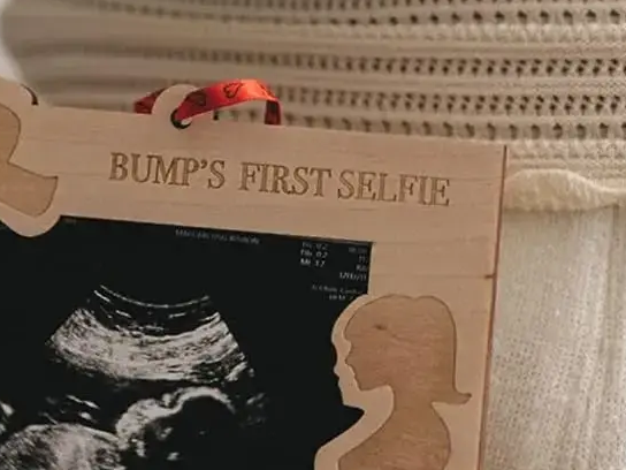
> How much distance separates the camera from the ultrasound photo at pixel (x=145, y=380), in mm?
573 mm
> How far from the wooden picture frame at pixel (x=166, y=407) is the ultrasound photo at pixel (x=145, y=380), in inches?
0.3 in
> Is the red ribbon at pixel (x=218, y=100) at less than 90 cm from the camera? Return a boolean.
True
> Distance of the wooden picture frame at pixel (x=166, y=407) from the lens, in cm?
57.1 cm
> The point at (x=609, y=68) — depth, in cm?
63.4 cm
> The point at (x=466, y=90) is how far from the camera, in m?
0.641 m
